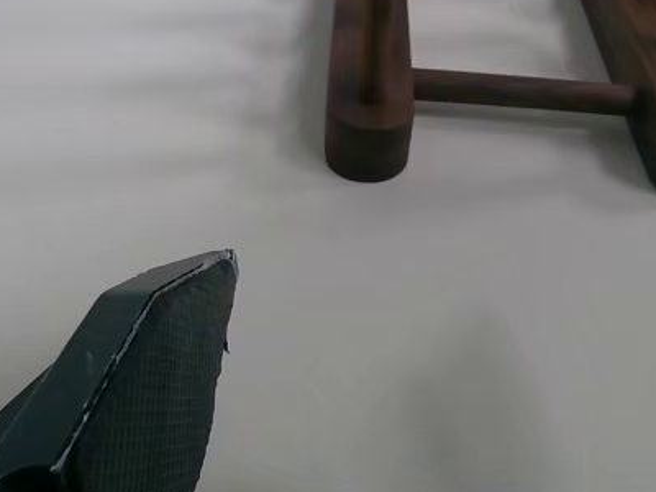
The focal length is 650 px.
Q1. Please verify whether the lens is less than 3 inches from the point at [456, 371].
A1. no

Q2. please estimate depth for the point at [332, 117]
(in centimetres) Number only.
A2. 16.7

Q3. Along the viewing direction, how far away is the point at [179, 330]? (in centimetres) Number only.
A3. 8.3

